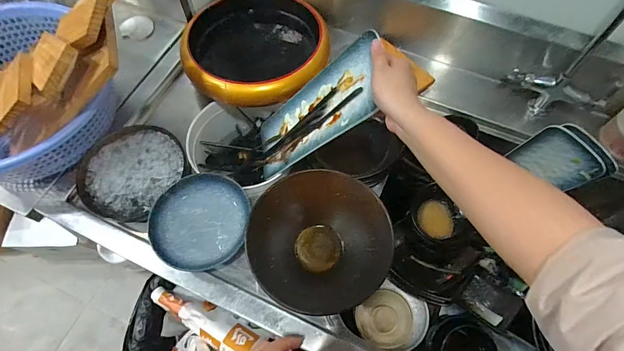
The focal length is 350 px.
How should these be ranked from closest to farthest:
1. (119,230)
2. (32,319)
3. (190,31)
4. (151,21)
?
(119,230)
(190,31)
(151,21)
(32,319)

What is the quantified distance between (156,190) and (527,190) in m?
0.60

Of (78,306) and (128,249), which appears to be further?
(78,306)

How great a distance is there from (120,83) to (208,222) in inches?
16.18

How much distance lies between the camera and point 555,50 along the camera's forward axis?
0.66 meters

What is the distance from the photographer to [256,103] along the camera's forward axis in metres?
0.73

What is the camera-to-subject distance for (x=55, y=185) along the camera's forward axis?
2.238 ft

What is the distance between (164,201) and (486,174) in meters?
0.52

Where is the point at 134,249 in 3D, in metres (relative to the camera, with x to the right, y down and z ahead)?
(-0.327, 0.138, 0.638)

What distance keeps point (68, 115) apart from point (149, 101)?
0.712ft

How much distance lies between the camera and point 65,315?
1.31m

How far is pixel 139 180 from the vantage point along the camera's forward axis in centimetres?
65.5

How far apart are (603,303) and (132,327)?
97.1cm

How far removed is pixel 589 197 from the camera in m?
0.74

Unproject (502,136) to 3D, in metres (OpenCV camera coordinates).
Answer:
(0.407, -0.084, 0.737)

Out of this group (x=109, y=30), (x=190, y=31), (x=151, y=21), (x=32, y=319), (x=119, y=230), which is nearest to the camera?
(x=109, y=30)

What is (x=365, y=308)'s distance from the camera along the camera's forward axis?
0.58 m

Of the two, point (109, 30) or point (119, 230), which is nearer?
point (109, 30)

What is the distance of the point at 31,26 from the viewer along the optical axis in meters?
0.82

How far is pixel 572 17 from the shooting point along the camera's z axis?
67.9 cm

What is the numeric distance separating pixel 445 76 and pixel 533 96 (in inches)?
8.28

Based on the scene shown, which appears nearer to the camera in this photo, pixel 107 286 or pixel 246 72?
pixel 246 72

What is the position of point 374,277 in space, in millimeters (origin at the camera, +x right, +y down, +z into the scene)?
(100, 163, 547)
